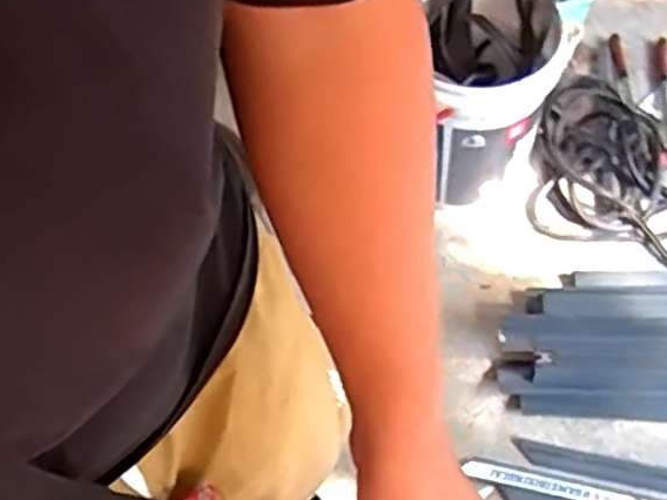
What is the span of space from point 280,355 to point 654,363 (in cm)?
98.7

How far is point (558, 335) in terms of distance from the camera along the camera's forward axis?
1.451 metres

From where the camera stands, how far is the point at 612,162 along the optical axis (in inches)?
67.49

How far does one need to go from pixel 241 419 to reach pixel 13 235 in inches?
16.08

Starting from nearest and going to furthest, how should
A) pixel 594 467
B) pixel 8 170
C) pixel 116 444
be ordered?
pixel 8 170
pixel 116 444
pixel 594 467

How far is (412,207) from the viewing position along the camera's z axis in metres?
0.424

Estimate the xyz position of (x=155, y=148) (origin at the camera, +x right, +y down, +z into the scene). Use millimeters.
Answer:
(-58, -33, 296)

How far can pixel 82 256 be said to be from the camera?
311 mm

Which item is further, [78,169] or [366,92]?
[366,92]

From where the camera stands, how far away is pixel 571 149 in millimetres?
1753

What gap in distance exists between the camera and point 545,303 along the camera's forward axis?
148.1cm

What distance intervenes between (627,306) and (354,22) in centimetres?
126.4

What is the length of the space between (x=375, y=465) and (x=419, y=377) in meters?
0.059

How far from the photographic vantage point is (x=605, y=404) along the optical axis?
4.681 ft

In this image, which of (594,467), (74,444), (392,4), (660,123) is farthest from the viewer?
(660,123)

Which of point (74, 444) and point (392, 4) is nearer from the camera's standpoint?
point (392, 4)

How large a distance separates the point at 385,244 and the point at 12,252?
189mm

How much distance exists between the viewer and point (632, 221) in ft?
5.452

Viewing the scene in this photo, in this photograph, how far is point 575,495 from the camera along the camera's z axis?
4.547 ft

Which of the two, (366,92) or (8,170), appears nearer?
(8,170)

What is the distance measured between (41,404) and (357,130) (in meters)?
0.181

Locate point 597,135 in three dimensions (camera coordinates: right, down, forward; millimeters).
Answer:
(549, -239, 1743)

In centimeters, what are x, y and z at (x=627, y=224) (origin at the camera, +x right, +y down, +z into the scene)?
(59.1, -5.2, 166.0)
